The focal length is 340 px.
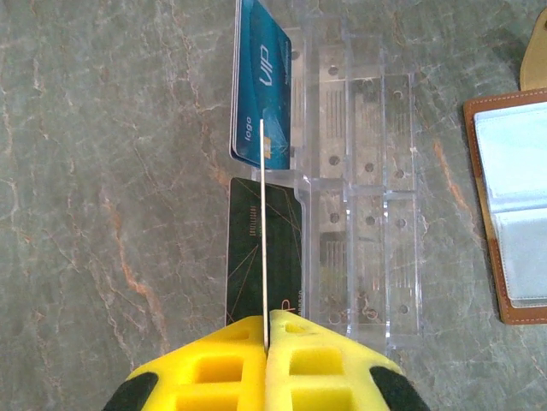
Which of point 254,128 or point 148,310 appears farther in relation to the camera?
point 148,310

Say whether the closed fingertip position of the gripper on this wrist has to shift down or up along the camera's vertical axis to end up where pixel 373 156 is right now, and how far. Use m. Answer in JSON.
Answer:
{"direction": "up", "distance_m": 0.073}

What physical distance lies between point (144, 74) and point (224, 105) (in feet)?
0.27

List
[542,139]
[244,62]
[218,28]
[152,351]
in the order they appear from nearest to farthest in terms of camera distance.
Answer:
[244,62] → [542,139] → [152,351] → [218,28]

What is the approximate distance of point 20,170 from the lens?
0.31m

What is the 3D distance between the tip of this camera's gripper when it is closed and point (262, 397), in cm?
3.7

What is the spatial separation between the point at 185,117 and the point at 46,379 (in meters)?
0.25

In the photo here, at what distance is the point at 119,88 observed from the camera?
0.30 metres

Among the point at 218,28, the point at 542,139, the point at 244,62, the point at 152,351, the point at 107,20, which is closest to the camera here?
the point at 244,62

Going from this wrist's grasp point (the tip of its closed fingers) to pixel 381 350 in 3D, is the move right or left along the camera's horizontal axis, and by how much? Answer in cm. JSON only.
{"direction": "right", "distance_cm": 7.9}

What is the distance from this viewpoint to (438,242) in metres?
0.24

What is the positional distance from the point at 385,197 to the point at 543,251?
108 mm

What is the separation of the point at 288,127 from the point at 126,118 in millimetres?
174

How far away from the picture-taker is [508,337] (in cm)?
22.6

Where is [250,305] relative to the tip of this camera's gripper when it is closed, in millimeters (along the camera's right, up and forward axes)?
(-10, -11, 62)

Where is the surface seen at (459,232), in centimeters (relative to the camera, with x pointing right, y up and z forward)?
(13.6, -1.9, 23.9)

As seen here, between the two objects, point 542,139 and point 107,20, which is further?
point 107,20

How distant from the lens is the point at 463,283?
235 mm

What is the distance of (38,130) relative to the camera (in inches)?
12.32

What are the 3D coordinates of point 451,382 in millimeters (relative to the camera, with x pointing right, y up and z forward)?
(125, -120, 228)

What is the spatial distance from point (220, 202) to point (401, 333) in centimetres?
16.7

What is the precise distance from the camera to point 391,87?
0.854 ft

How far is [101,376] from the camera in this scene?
0.892 ft

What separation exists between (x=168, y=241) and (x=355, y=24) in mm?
234

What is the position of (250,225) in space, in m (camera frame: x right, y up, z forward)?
(-0.009, -0.009, 0.160)

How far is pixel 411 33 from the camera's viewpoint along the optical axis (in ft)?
0.86

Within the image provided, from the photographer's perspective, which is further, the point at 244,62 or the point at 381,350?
the point at 381,350
